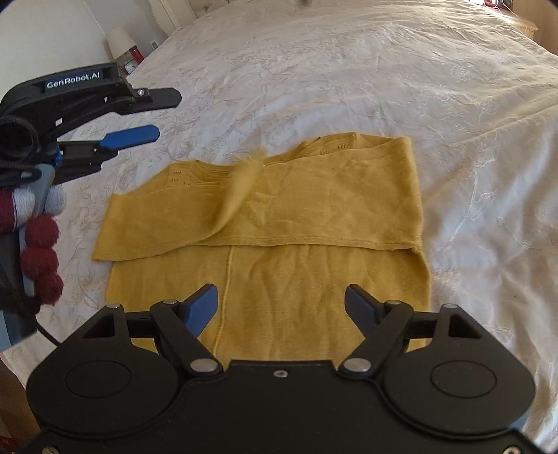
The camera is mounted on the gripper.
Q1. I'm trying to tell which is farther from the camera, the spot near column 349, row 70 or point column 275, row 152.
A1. spot near column 349, row 70

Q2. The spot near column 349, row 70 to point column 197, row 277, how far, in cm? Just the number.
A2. 43.9

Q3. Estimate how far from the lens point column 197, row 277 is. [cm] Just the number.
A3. 27.3

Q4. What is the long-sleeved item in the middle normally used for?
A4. It is normally worn as clothing on the upper body.

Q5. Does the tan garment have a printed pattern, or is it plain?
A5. The tan garment is plain, with no printed pattern on it.

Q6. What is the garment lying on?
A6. A wrinkled white sheet or cover

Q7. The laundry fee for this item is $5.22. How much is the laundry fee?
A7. $5.22

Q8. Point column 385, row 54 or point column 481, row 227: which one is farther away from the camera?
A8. point column 385, row 54

